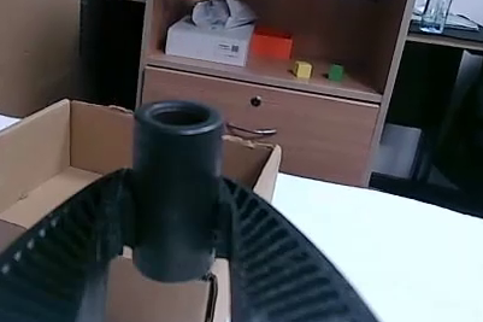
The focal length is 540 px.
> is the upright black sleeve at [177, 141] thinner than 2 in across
yes
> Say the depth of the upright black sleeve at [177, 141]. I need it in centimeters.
The upright black sleeve at [177, 141] sits about 12.3 cm away.
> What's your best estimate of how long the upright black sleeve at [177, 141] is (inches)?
Roughly 1.8 in at its longest.
